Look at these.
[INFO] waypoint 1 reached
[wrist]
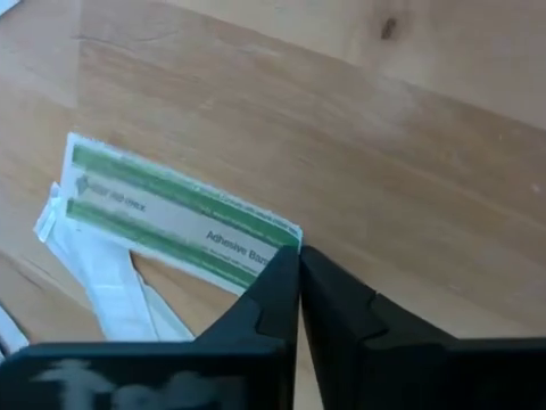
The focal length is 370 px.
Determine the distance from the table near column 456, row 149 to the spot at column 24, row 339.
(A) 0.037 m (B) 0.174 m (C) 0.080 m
B

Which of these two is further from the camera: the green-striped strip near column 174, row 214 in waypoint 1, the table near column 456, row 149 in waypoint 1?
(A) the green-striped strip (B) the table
A

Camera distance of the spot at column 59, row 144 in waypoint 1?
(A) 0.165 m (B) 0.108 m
B

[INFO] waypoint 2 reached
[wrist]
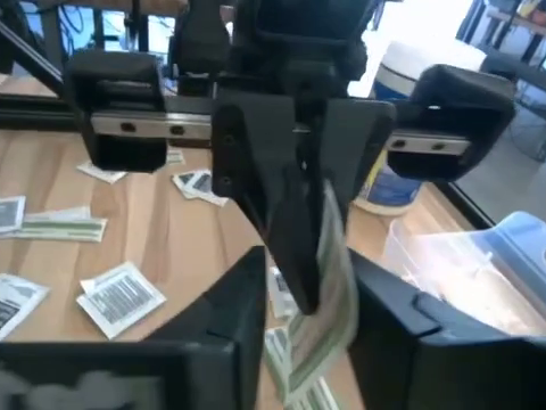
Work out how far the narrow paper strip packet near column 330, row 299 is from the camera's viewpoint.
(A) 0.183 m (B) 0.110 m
B

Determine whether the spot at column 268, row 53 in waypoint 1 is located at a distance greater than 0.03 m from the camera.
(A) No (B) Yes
B

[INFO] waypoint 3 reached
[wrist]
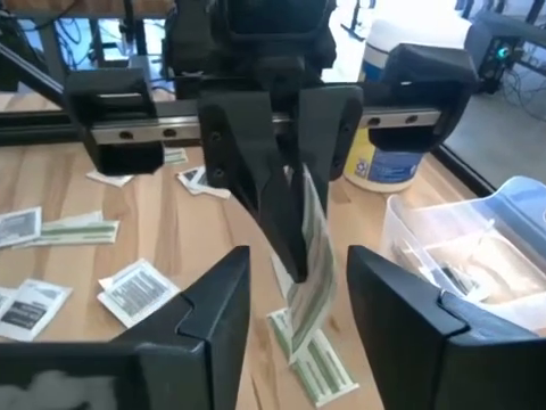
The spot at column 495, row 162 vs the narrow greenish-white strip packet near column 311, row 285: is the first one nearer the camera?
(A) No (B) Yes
A

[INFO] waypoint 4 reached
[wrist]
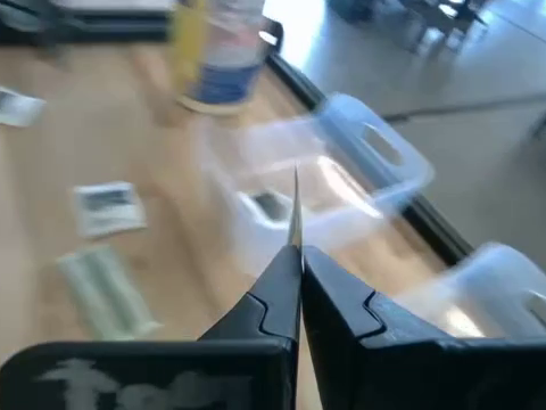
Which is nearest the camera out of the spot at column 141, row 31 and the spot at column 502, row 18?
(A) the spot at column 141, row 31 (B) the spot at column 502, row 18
A

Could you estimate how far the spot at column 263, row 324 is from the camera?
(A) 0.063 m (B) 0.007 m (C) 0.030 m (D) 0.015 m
A

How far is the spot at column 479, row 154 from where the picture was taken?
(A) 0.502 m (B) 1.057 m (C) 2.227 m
C

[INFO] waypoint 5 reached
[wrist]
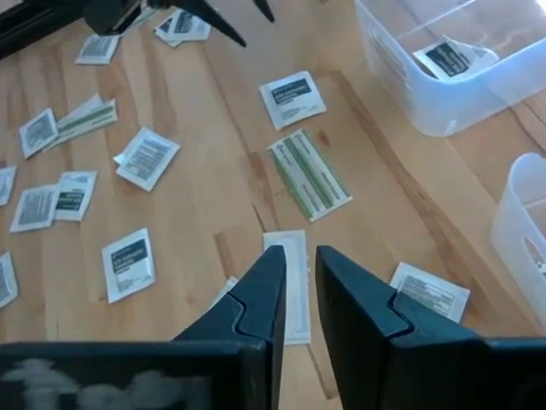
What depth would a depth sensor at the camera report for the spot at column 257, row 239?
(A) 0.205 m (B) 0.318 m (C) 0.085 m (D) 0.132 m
B

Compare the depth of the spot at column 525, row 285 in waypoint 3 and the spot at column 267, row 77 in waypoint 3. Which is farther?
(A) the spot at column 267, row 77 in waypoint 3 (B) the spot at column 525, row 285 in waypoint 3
B

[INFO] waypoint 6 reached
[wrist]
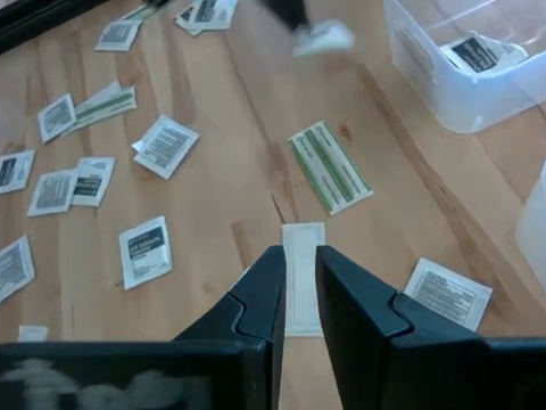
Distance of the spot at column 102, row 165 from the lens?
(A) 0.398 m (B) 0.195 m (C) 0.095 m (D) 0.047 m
A

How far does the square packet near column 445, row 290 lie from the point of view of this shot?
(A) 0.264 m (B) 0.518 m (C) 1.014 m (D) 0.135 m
A

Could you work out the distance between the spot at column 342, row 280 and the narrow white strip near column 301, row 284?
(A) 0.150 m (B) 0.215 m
B

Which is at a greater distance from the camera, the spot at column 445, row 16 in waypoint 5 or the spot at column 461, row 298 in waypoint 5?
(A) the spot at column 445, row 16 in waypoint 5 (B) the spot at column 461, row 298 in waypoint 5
A

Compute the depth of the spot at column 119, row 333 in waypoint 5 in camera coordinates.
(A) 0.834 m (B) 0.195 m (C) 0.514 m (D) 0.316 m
D

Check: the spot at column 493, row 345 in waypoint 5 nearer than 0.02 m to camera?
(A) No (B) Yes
A

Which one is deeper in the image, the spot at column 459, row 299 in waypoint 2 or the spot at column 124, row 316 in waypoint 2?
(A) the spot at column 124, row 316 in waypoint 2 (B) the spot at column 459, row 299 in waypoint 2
B

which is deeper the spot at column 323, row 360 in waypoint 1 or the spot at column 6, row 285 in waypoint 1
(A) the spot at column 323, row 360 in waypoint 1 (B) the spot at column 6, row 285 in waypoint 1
B

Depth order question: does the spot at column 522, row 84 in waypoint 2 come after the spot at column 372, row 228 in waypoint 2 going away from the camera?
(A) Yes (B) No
A

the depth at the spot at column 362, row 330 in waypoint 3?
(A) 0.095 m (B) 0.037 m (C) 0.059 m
A

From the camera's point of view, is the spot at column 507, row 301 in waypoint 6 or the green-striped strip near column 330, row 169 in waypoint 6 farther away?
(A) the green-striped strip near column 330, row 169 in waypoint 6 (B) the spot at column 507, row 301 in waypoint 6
A

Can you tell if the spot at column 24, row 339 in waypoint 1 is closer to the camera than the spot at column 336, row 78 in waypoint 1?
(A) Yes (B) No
B

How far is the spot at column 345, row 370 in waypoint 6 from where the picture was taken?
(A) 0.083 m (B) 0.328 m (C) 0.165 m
A

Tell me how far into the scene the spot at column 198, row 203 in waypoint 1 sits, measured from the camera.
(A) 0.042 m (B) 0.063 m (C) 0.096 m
C

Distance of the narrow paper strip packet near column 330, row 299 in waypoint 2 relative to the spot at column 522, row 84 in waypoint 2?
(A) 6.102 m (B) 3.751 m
B

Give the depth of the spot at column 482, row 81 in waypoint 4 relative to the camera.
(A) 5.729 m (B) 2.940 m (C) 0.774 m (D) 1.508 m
B

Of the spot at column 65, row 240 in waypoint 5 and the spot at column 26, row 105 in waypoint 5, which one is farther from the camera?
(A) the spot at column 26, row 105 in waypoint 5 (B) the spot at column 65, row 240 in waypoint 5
A

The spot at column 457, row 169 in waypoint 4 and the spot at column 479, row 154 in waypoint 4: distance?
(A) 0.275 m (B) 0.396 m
A

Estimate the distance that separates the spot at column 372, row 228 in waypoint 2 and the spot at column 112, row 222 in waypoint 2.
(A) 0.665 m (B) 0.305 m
B

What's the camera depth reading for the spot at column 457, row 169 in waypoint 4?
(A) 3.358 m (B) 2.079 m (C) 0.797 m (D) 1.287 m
B

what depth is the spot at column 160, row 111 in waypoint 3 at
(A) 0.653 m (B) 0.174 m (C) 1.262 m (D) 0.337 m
B

